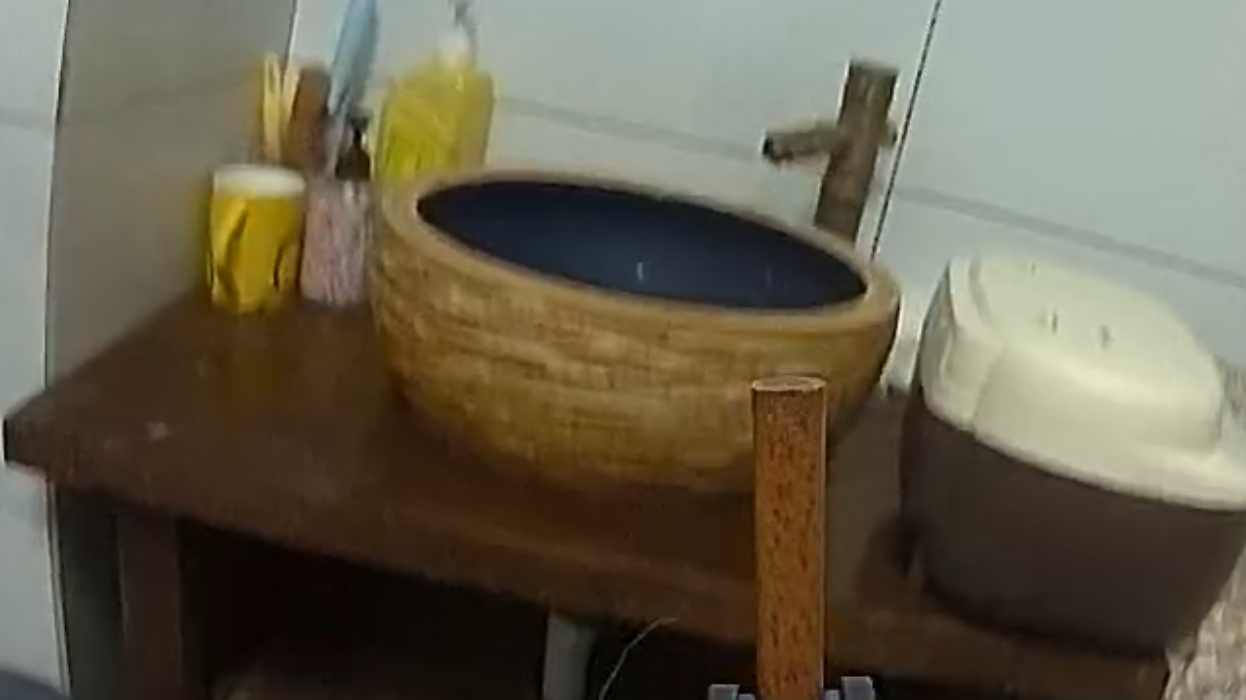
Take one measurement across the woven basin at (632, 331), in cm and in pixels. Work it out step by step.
True size: about 34.4 cm
Edges: (367, 284), (871, 394)
Apparent size = sqrt((871 - 367)^2 + (394 - 284)^2) = 516 px
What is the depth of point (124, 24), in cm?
71.8
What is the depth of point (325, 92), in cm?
99.9
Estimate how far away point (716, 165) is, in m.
1.086
